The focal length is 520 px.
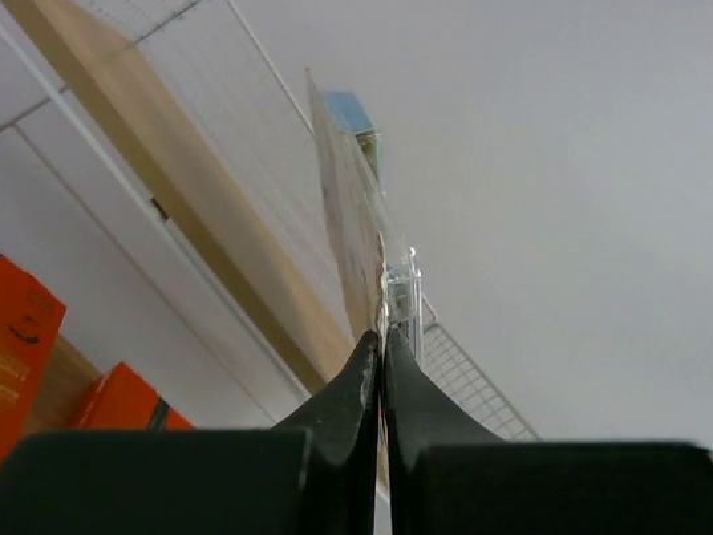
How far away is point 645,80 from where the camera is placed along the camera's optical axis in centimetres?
45.8

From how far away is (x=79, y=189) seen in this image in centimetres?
36.8

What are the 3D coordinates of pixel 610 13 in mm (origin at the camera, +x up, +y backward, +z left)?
(223, -445, -223)

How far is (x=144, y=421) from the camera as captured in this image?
1.149 ft

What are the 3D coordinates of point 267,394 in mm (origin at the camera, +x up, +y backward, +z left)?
(-105, -430, 73)

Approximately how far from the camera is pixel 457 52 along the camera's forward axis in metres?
0.428

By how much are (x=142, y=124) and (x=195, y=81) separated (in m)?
0.187

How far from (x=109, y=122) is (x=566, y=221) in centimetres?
39.9

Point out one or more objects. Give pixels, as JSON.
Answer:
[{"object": "pack", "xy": [348, 207]}]

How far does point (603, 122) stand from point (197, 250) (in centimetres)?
40.4

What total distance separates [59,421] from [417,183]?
30.7 centimetres

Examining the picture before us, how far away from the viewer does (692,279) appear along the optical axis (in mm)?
500

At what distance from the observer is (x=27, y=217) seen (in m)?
0.363

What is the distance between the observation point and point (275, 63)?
1.331 feet

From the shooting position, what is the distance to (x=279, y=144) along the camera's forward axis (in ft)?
1.297

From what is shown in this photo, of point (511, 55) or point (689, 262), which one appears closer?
point (511, 55)

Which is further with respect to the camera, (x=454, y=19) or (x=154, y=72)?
(x=454, y=19)
